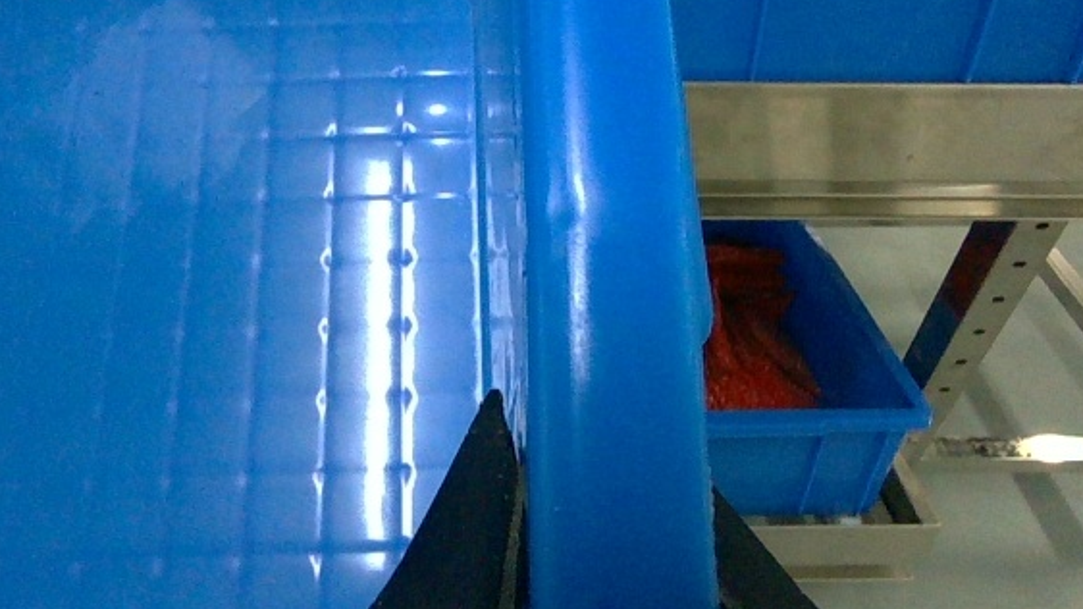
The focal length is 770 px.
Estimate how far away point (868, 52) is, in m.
0.478
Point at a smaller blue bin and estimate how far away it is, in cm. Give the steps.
Position in the image: (781, 463)
Opposite edges: (815, 239), (820, 513)
Size in the image = √((820 - 815)² + (513 - 239)²) = 274 px
True size ≈ 33.3 cm
Depth = focal length · true size / size in the image = 770 · 33.3 / 274 = 93.6 cm
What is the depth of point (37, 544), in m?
0.211
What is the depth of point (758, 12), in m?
0.459
